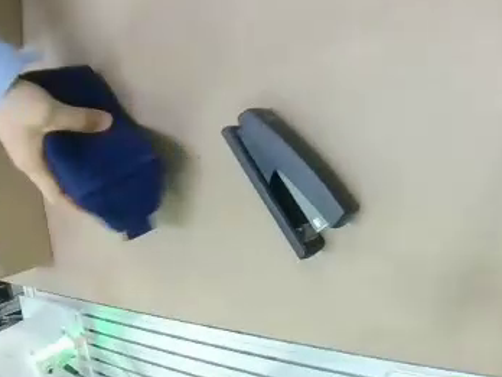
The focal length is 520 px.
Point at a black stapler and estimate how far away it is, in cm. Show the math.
Pixel: (300, 192)
Edge pixels: (246, 109), (325, 227)
Apparent span = sqrt((325 - 246)^2 + (227 - 109)^2) = 142 px
Actual span: about 10.6 cm
Depth = focal length * actual span / apparent span = 520 * 10.6 / 142 = 38.8 cm
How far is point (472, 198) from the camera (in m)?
0.329
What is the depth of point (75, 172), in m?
0.428
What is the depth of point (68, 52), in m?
0.528
